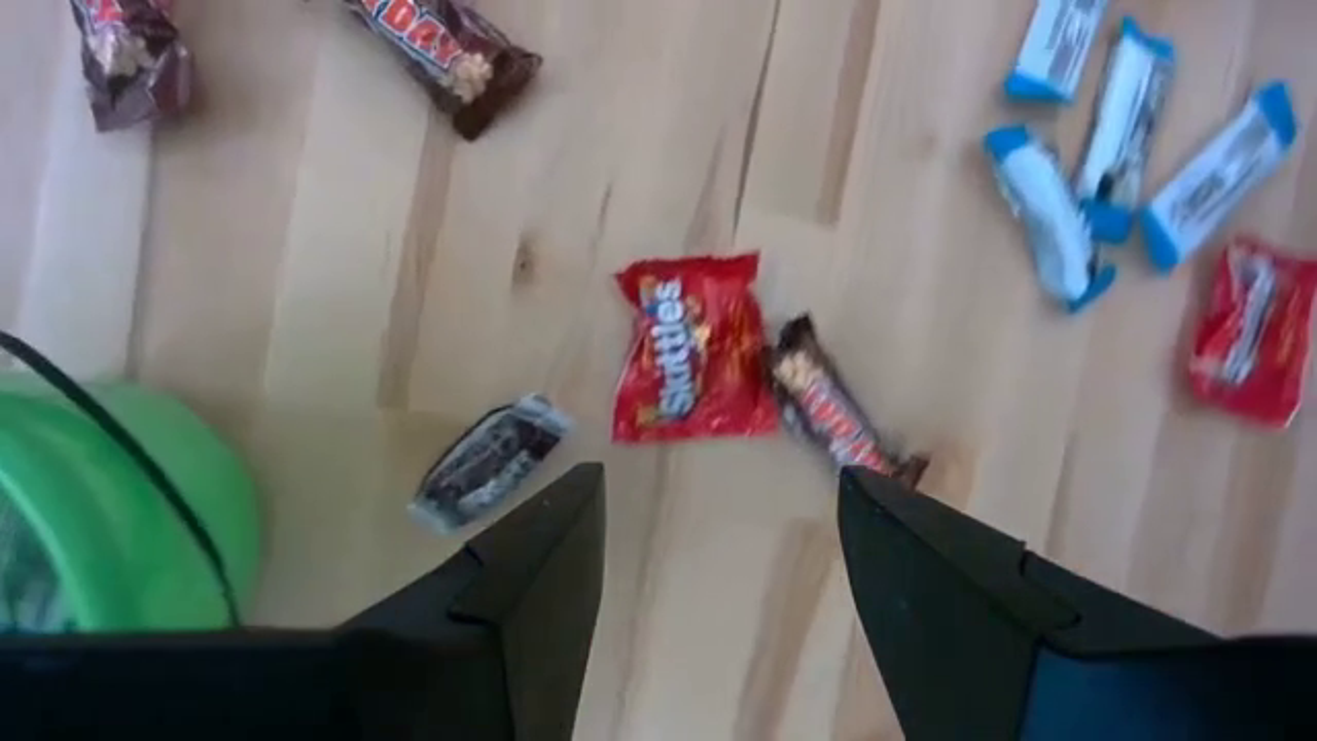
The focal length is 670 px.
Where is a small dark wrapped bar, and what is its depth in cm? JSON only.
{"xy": [490, 457], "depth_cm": 26.0}
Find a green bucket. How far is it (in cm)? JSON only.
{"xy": [103, 513], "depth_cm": 14.4}
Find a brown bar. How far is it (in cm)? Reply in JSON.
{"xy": [836, 412], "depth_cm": 26.6}
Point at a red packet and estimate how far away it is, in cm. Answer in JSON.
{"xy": [686, 344], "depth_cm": 26.5}
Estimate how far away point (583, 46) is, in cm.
26.9
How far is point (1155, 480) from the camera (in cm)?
31.6
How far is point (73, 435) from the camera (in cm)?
15.5
